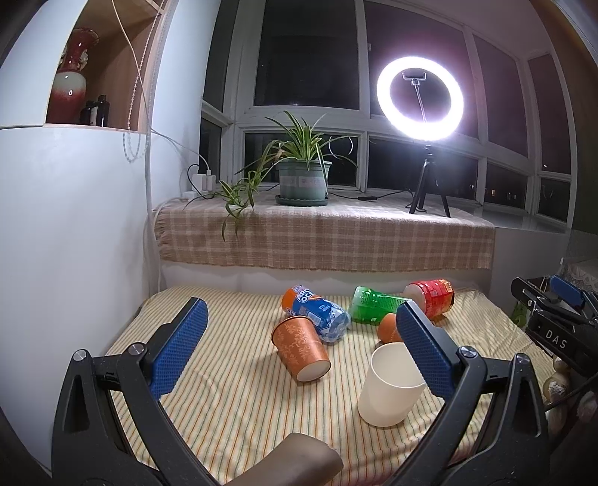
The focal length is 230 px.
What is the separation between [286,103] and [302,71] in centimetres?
22.6

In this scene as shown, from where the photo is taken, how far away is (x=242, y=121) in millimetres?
1120

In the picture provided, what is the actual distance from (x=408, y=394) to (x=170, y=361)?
222 millimetres

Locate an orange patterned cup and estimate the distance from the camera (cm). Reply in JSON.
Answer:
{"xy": [301, 350], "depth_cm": 28.4}

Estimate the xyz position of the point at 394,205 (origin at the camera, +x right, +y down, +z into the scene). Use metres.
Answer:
(0.302, -0.100, 0.683)

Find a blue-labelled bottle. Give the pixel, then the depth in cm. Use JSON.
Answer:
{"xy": [318, 312], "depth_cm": 37.1}

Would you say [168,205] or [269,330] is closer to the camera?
[269,330]

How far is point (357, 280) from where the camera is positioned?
1.764 feet

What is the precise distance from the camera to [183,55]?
18.92 inches

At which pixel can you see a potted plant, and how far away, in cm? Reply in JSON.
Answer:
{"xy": [303, 180], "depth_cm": 57.2}

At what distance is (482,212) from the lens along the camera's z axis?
122.7 centimetres

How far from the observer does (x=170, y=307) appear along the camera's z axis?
43.7cm

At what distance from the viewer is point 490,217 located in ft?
3.967

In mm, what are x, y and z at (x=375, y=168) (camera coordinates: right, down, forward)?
(425, -387, 1212)

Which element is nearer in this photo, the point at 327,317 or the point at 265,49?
the point at 327,317

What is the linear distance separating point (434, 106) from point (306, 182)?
44.2cm

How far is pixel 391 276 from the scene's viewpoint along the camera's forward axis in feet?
1.746

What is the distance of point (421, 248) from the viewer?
51.0 cm

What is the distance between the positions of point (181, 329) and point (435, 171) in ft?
2.185

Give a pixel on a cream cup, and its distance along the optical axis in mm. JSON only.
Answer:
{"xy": [391, 387], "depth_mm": 177}

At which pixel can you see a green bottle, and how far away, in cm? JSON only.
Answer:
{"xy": [374, 303], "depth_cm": 40.6}

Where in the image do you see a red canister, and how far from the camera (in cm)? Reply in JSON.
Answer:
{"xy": [432, 295], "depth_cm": 38.4}
